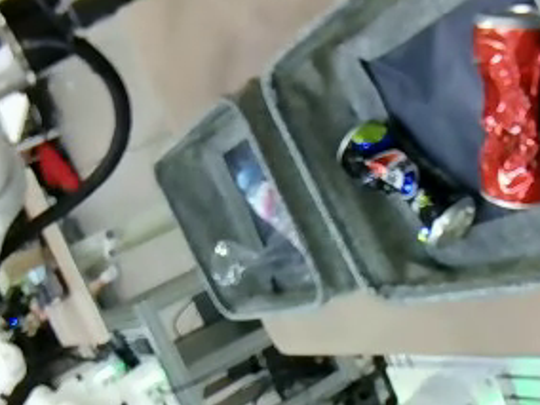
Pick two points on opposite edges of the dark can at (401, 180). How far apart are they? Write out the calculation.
Physical size: about 11.9 cm
Endpoints: (350, 134), (462, 234)
Size in the image = sqrt((462 - 350)^2 + (234 - 134)^2) = 150 px
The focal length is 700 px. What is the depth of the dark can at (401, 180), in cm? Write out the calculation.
Depth = focal length * physical size / size in the image = 700 * 11.9 / 150 = 55.5 cm
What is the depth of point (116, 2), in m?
0.657
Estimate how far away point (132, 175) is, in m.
3.841
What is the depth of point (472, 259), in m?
0.559
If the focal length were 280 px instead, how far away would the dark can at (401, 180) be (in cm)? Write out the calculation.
Depth = focal length * physical size / size in the image = 280 * 11.9 / 150 = 22.2 cm
